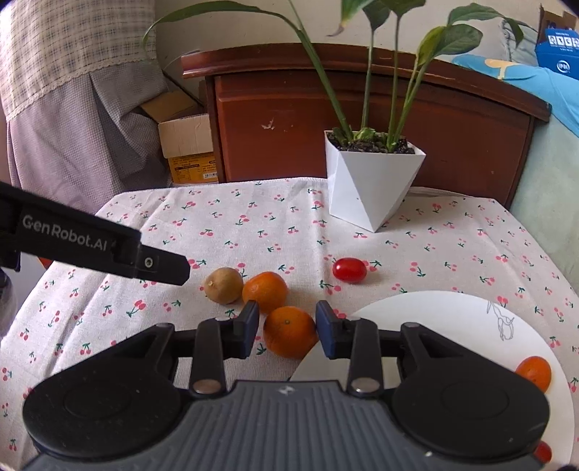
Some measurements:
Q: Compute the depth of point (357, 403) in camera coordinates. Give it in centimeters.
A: 5.1 centimeters
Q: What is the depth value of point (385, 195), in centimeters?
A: 23.8 centimeters
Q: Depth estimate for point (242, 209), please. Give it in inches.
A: 11.9 inches
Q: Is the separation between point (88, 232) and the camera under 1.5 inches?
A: No
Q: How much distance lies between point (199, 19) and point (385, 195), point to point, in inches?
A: 27.0 inches
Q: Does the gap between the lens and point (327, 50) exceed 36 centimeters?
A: No
